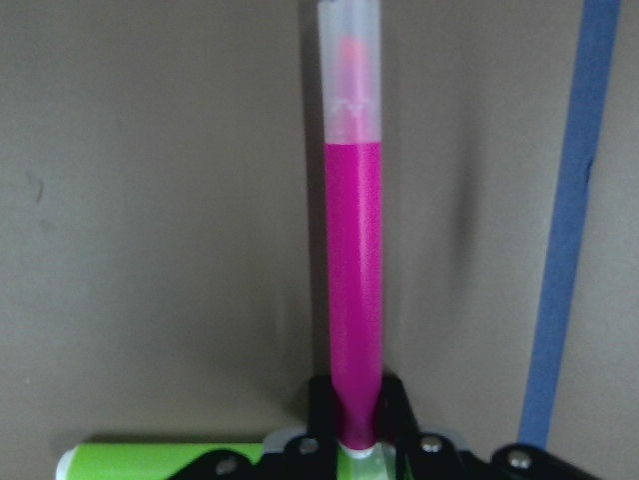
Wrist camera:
Looking at this photo, what's the depth of the spot at <475, 236>? Tell me briefly.
5.5 in or so.
How far away does the spot at <137, 78> sit from the point where this was shot? Tell me briefly.
Roughly 5.1 in.
camera to the spot at <500, 25> longer than camera to the spot at <450, 414>? (yes/no)
no
Compared to the spot at <497, 457>, how much farther from the lens is the spot at <213, 240>? Tell me briefly.
The spot at <213, 240> is farther by 1.4 in.
